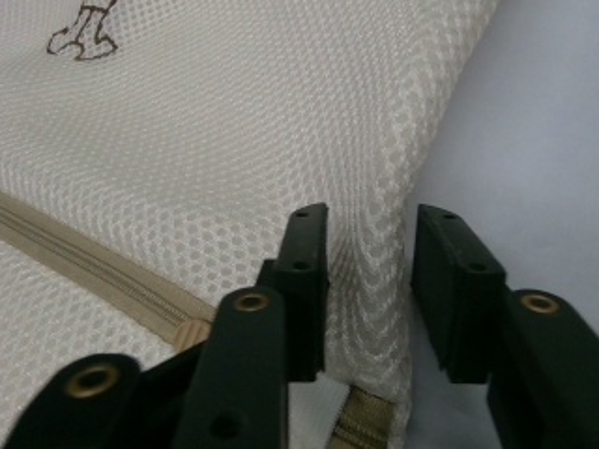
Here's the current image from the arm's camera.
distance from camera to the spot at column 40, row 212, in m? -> 0.17
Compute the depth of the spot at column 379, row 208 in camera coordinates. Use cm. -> 10
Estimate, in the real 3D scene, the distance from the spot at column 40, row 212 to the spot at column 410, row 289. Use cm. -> 15
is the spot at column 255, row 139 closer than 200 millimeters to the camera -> Yes
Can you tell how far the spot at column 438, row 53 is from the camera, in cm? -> 11
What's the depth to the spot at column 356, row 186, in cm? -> 12
